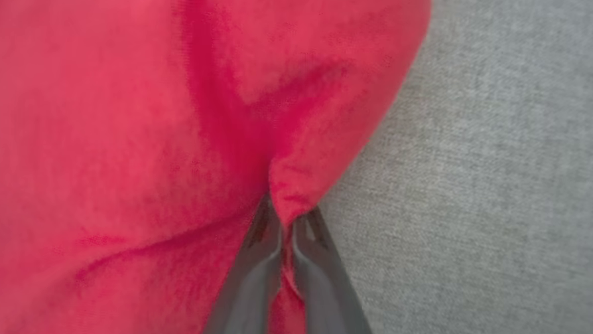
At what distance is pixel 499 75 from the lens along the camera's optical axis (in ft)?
0.317

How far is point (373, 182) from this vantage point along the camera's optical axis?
0.327 feet

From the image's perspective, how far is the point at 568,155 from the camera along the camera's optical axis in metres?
0.093

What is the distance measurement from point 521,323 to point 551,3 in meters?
0.096

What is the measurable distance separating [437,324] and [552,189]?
52 mm

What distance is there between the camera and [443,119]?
9.8 centimetres

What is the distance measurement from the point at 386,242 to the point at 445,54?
0.059m

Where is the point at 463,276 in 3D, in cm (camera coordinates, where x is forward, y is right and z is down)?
(9.5, 5.0, 3.3)

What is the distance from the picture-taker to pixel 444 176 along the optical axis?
0.097 m

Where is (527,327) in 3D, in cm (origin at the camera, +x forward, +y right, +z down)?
(9.2, 7.0, 4.8)

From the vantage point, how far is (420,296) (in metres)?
0.097

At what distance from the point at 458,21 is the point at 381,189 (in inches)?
2.16

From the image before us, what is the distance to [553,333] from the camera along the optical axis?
0.300ft

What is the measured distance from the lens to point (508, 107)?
96 mm

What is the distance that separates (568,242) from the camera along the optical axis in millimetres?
92

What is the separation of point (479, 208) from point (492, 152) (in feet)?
0.055

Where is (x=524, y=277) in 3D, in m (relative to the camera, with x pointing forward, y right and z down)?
(0.093, 0.068, 0.033)

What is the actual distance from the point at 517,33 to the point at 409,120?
1.58 inches
